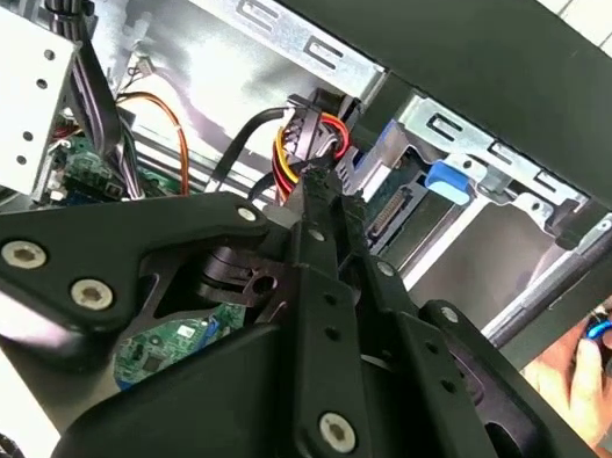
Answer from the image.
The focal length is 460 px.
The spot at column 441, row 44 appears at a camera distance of 13.6 cm.
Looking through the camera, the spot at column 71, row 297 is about 6.6 cm away.
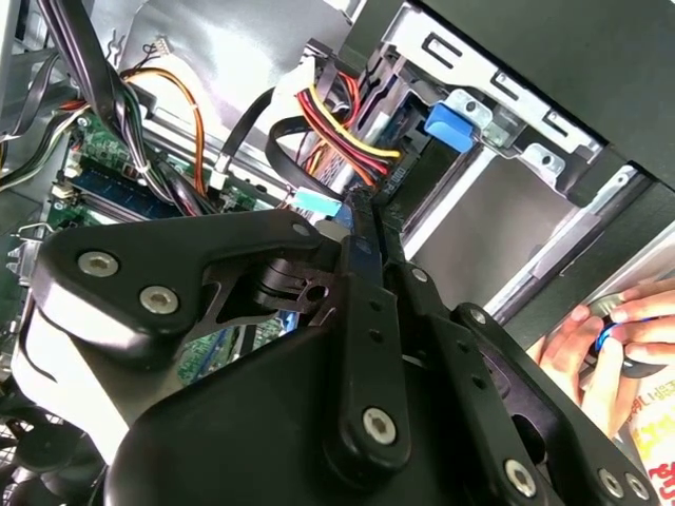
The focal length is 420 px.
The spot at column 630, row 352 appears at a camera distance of 34.0 cm.
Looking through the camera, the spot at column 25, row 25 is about 25.3 cm away.
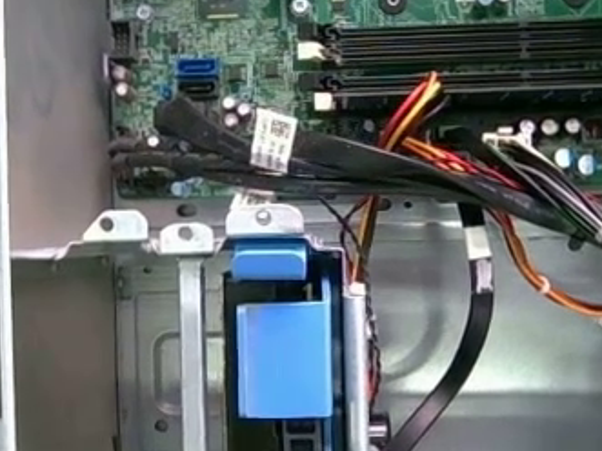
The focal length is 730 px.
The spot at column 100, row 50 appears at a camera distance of 29.8 cm.
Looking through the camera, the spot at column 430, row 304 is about 31.7 cm away.
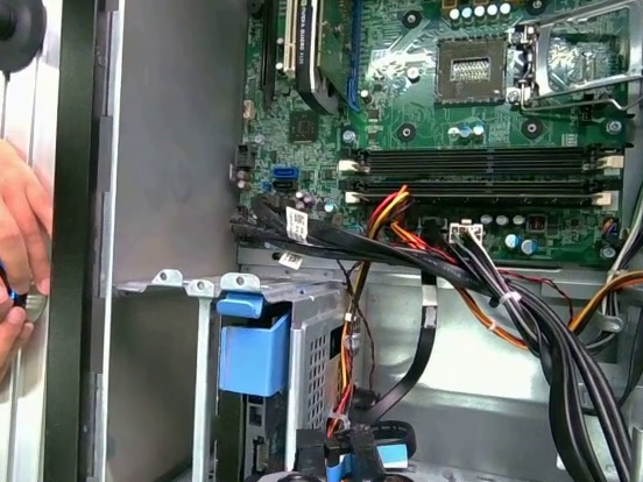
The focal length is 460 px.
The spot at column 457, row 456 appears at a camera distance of 30.6 cm.
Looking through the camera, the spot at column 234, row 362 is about 18.1 cm away.
